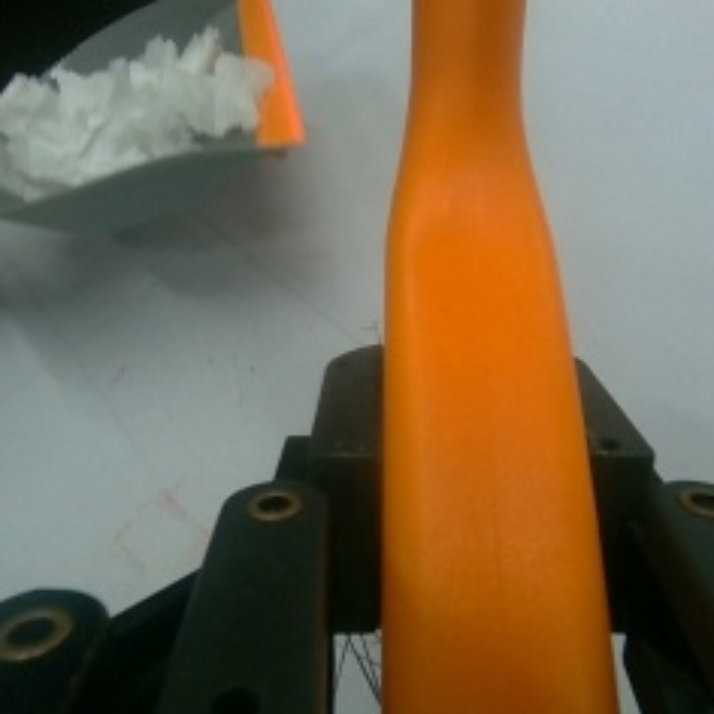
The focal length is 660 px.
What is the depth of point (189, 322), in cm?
29.9
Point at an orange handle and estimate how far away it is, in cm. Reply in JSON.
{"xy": [497, 630], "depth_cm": 6.5}
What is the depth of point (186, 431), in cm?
25.9
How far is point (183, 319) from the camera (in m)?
0.301
